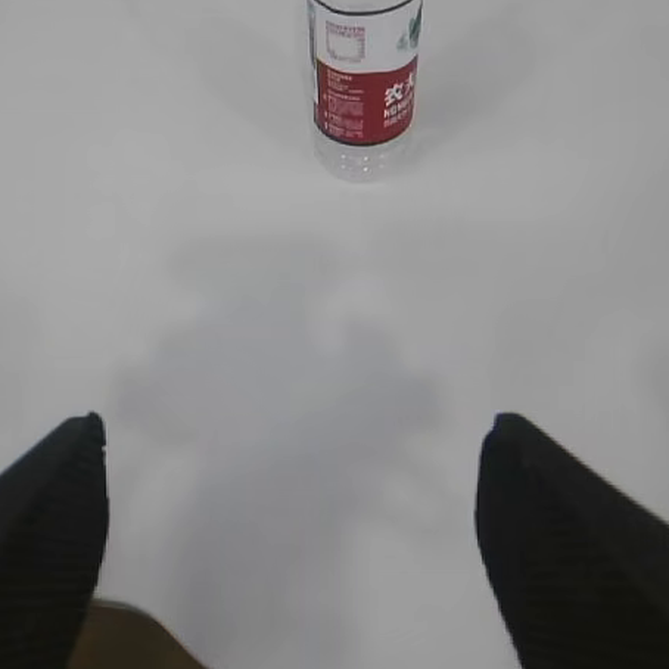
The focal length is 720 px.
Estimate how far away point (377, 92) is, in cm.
40.9
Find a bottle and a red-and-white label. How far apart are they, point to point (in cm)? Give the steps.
Bottle: pixel (364, 5), depth ≈ 36.5 cm
Red-and-white label: pixel (364, 53), depth ≈ 38.7 cm
Offset in the image plane ≈ 1.7 cm
Depth offset = 38.7 - 36.5 = 2.2 cm
Distance = √(offset in the image plane² + depth offset²) = √(1.7² + 2.2²) = 2.8 cm
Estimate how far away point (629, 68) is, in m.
0.510
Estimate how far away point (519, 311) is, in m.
0.407
